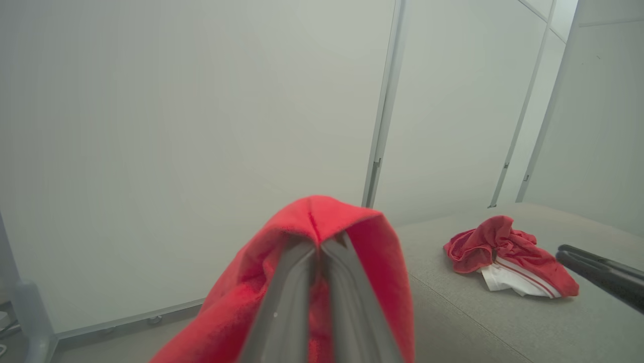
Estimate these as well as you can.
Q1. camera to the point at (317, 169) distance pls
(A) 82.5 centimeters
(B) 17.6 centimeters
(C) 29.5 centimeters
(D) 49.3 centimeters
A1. A

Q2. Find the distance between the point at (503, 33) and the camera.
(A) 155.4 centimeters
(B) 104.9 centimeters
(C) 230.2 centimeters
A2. B

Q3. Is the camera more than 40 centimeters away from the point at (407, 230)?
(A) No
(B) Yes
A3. B

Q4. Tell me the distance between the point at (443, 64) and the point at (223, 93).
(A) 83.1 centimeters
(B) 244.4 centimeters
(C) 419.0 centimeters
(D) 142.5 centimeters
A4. A

